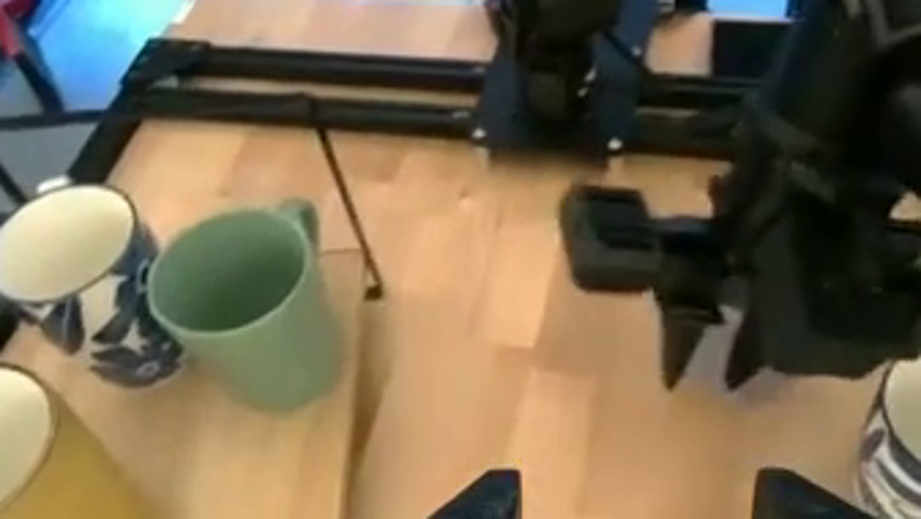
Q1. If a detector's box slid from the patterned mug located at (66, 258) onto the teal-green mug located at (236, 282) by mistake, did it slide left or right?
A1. right

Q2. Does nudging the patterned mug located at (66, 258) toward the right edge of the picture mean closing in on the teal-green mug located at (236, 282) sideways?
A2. yes

